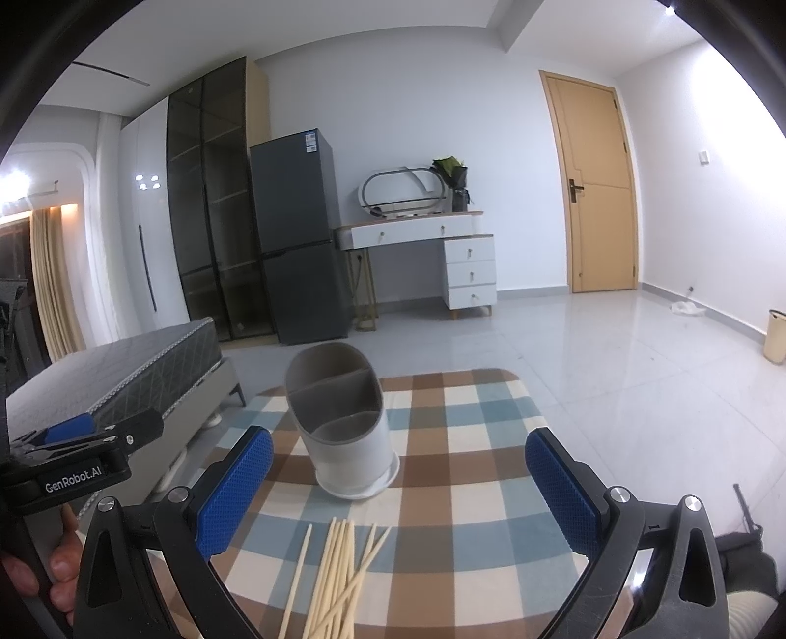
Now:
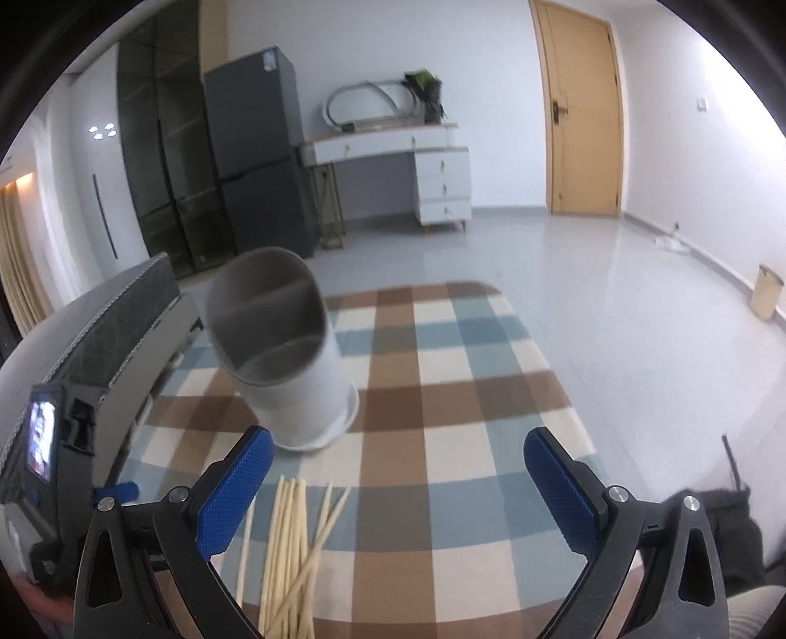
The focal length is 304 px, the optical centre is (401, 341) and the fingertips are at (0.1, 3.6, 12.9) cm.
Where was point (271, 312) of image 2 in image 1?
[337, 391]
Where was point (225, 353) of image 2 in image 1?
[297, 418]
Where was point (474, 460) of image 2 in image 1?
[490, 509]
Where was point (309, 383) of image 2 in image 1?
[365, 446]
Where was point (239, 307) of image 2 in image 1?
[312, 385]
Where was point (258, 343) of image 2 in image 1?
[326, 413]
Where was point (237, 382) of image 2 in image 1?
[310, 441]
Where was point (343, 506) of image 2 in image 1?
[385, 540]
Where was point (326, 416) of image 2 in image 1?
[374, 473]
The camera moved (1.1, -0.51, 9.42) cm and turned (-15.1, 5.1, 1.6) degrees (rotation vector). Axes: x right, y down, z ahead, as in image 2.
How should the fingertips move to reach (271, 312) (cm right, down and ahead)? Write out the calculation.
Same point in image 1: (337, 391)
Lens distortion: too large to triangulate
Depth ≈ 26.0 cm
Right of the camera ≈ -11.9 cm
Down from the camera ≈ -2.6 cm
From the fingertips = (right, down, depth) − fingertips = (-11.9, -2.6, 26.0) − (0.1, 3.6, 12.9) = (-12.0, -6.2, 13.1) cm
Would the fingertips close on that exact spot? no
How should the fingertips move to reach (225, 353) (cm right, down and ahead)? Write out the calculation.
Same point in image 1: (297, 418)
Lens distortion: too large to triangulate
Depth ≈ 23.9 cm
Right of the camera ≈ -15.7 cm
Down from the camera ≈ 1.1 cm
From the fingertips = (right, down, depth) − fingertips = (-15.7, 1.1, 23.9) − (0.1, 3.6, 12.9) = (-15.8, -2.5, 11.0) cm
Would the fingertips close on that exact spot? no
